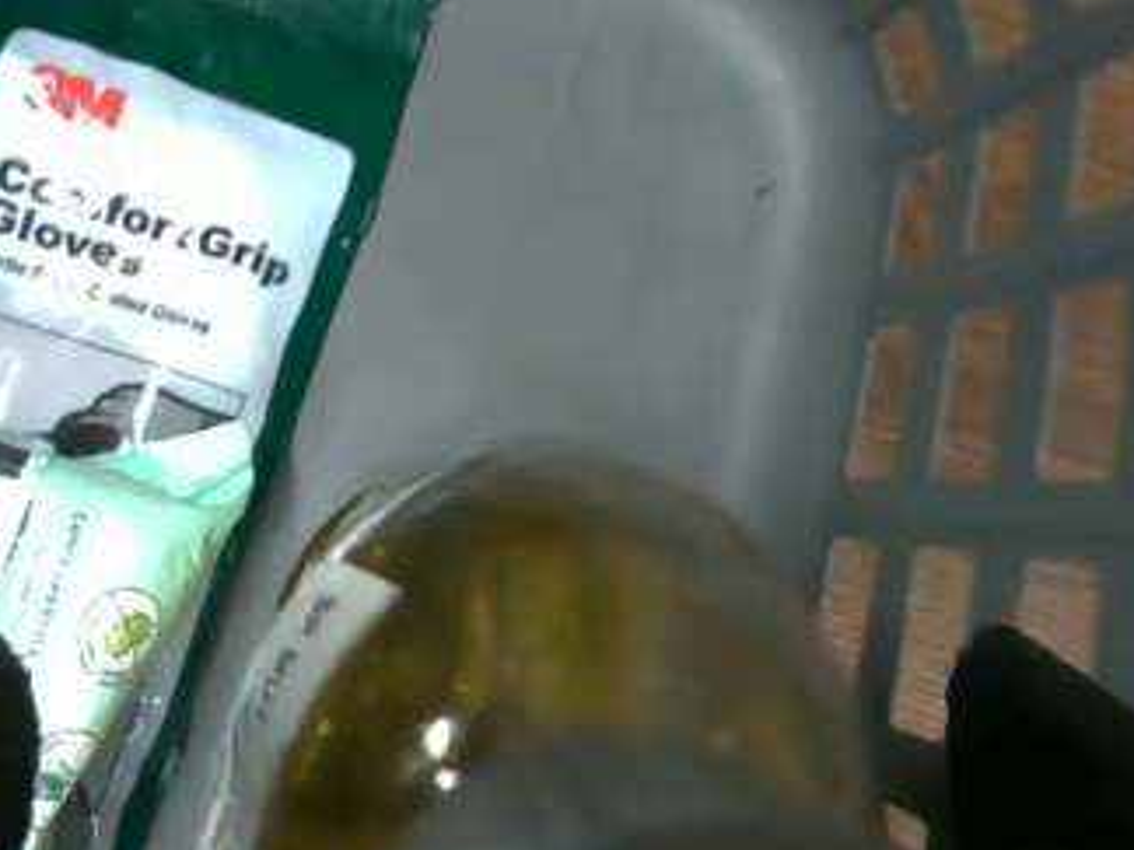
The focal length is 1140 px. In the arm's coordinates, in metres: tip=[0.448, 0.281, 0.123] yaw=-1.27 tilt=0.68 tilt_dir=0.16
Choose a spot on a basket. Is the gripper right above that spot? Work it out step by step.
Basket: pixel (1006, 173)
Going straight down, the gripper lands at: (423, 616)
Error right in the picture ≈ 0.081 m
Error up in the picture ≈ 0.066 m
Picture right, in the arm's axes = (cos(yaw), sin(yaw)) = (cos(-1.27), sin(-1.27)) = (0.296, -0.955)
Picture up, in the arm's axes = (-sin(yaw), cos(yaw)) = (0.955, 0.296)
Move = error right × picture right + error up × picture up = 0.081 × (0.296, -0.955) + 0.066 × (0.955, 0.296) = (0.087, -0.058) m
New position = tip + move = (0.448, 0.281) + (0.087, -0.058) = (0.535, 0.223) m
Distance to move = √(0.087² + (-0.058)²) = 0.105 m
Lined up (within 0.02 m)? 0.105 ≥ 0.02, so no
